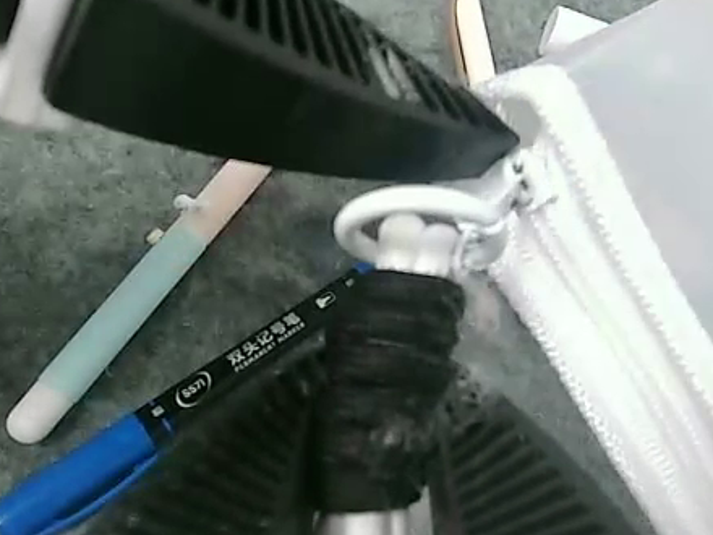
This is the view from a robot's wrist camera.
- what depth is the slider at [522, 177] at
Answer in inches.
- It's roughly 5.1 in from the lens.
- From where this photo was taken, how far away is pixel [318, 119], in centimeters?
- Approximately 9.4 cm.
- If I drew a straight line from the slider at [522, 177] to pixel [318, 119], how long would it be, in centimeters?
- Looks like 4.9 cm.
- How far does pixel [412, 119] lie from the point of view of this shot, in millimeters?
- Approximately 98 mm.
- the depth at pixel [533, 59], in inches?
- I'd say 11.0 in.
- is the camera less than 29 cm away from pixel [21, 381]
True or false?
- true
